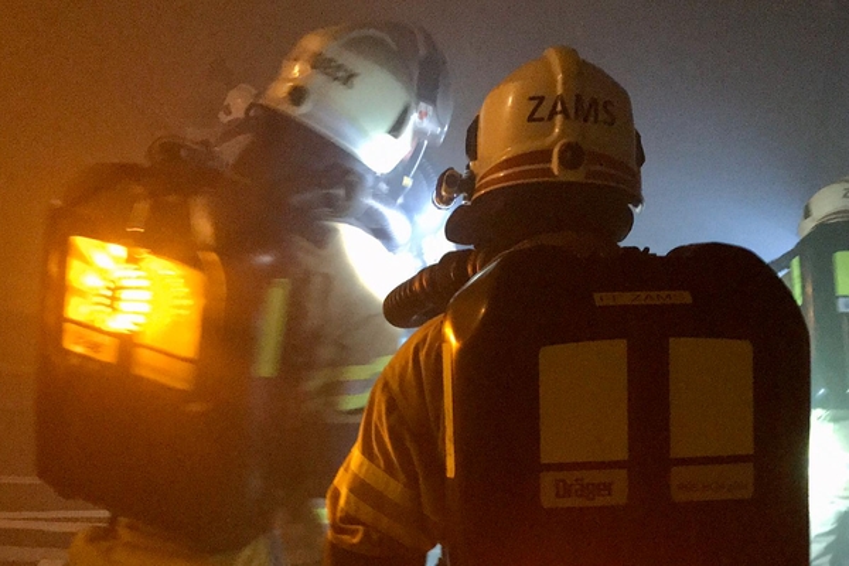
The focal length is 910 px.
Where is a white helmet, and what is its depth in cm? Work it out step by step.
Location: (549, 136)
Endpoints: (437, 188), (630, 101)
Span in pixels = √((630 − 437)² + (188 − 101)²) = 212 px
Real span ≈ 31.0 cm
Distance from the camera = focal length × real span ÷ span in pixels = 910 × 31.0 ÷ 212 = 133.1 cm
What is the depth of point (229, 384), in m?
1.64
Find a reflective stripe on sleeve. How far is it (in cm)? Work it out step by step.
Location: (379, 520)
Endpoints: (333, 486), (428, 549)
Span in pixels = √((428 − 333)² + (549 − 486)²) = 114 px
Real span ≈ 14.8 cm
Distance from the camera = focal length × real span ÷ span in pixels = 910 × 14.8 ÷ 114 = 118.1 cm
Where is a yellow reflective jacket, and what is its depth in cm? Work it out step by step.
Location: (408, 447)
Endpoints: (340, 563), (532, 238)
Span in pixels = √((532 − 340)² + (563 − 238)²) = 377 px
Real span ≈ 49.3 cm
Distance from the camera = focal length × real span ÷ span in pixels = 910 × 49.3 ÷ 377 = 119.0 cm
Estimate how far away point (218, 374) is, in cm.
162.8
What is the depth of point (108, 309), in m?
1.69
